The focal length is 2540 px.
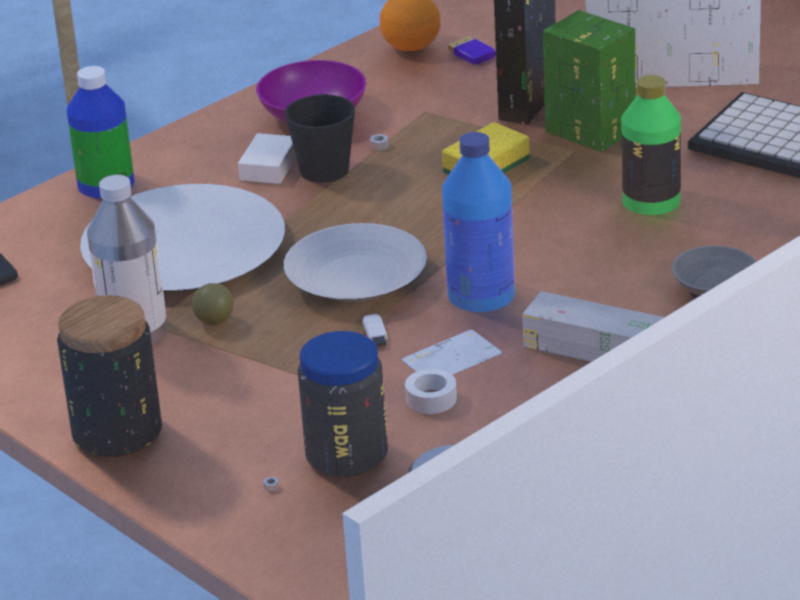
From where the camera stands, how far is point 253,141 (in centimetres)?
287.3

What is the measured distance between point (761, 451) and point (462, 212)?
385 mm

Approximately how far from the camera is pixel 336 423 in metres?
2.327

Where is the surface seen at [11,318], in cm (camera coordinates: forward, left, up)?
(263.0, 40.2, -1.9)

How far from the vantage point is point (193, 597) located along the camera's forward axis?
326.2 cm

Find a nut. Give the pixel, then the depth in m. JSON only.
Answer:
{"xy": [379, 142], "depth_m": 2.879}

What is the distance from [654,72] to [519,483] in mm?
942

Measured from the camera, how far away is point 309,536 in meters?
2.293

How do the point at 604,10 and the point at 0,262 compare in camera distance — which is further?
the point at 604,10

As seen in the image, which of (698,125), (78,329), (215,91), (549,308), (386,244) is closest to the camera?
(78,329)

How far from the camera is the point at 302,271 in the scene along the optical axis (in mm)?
2651

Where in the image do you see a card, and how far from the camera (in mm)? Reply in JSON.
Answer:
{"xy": [453, 354], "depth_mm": 2527}

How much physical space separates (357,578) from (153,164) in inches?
37.39

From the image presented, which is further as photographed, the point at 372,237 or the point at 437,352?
the point at 372,237

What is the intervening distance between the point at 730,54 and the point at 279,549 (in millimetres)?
974

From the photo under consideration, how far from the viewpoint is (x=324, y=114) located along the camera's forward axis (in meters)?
2.852

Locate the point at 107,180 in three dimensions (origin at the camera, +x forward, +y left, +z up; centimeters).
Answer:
(250.6, 28.8, 11.8)

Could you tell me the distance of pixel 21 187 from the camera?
4.186m

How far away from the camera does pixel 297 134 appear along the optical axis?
2796 mm
